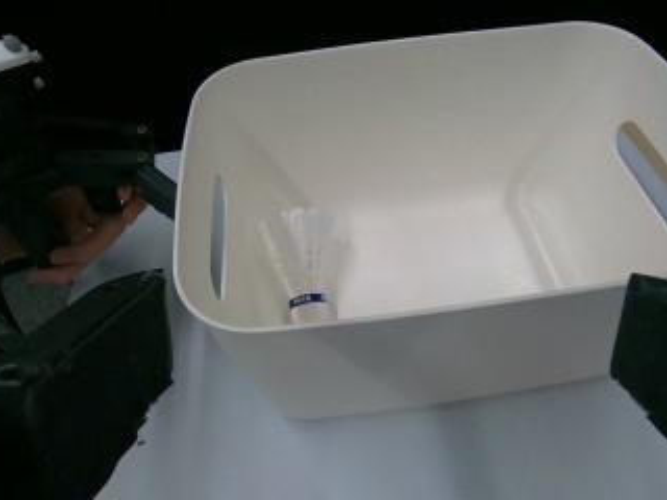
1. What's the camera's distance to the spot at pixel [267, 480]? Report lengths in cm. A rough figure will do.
27
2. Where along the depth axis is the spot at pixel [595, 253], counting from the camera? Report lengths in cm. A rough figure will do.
32
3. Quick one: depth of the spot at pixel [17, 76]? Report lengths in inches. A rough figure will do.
9
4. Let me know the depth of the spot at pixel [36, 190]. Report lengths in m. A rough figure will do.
0.24
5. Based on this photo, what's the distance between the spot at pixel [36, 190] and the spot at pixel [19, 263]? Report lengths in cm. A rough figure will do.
9
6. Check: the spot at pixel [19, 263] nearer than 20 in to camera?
Yes.
